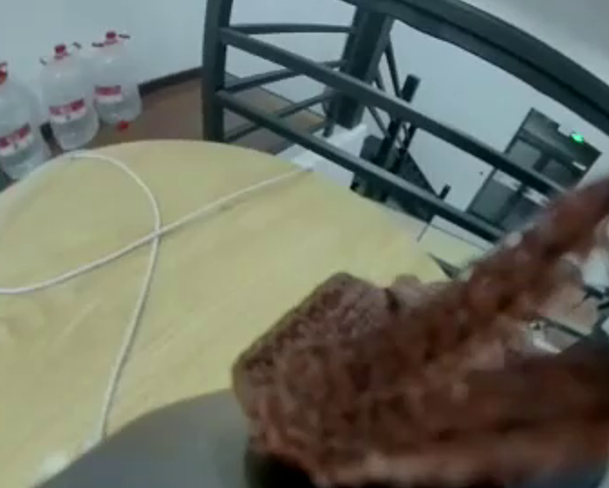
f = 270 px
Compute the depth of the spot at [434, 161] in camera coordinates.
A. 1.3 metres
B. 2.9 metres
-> B
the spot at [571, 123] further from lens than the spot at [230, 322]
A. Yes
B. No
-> A
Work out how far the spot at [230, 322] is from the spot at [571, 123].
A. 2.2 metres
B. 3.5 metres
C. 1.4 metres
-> B
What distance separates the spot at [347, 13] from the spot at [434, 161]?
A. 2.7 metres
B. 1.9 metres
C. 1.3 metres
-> B
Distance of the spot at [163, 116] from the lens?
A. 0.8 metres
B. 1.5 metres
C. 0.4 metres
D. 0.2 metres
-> B
